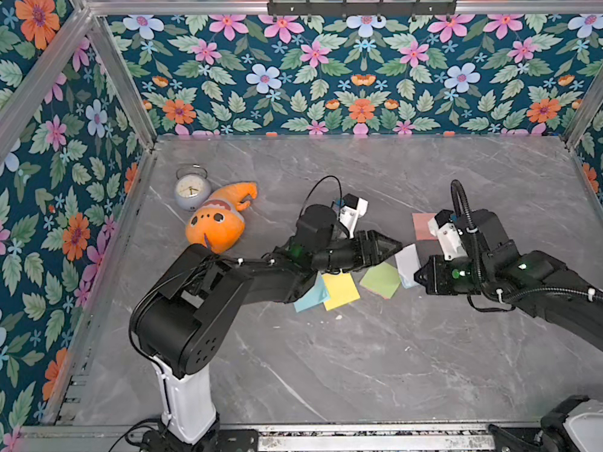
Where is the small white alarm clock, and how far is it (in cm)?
(193, 189), 106.4 cm
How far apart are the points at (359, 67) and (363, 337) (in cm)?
63.0
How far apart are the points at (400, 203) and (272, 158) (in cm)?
36.4
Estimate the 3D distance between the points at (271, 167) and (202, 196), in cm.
20.4
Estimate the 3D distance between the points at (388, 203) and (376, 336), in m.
0.330
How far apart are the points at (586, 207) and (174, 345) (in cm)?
100.4
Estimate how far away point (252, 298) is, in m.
0.599
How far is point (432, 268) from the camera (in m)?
0.741
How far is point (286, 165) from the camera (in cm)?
116.8
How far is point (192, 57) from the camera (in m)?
1.066
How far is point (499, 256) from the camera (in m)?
0.652
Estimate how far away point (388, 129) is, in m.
1.249
